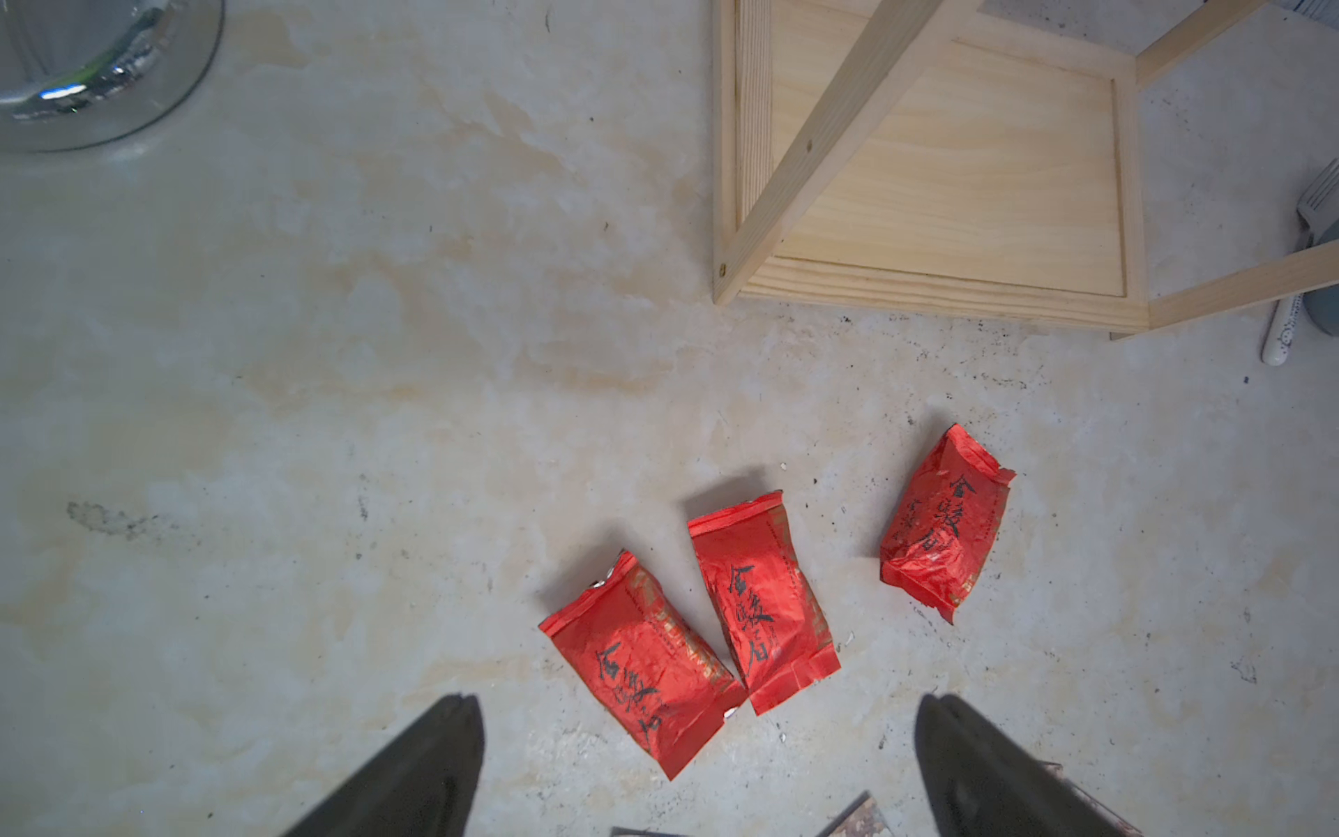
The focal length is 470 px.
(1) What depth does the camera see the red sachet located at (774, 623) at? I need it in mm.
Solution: about 244mm
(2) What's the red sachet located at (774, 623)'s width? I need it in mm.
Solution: about 50mm
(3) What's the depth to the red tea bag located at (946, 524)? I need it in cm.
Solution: about 25.9cm
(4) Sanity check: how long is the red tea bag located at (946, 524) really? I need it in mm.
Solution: about 91mm
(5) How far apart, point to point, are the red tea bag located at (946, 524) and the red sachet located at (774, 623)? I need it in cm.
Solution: about 10.9cm
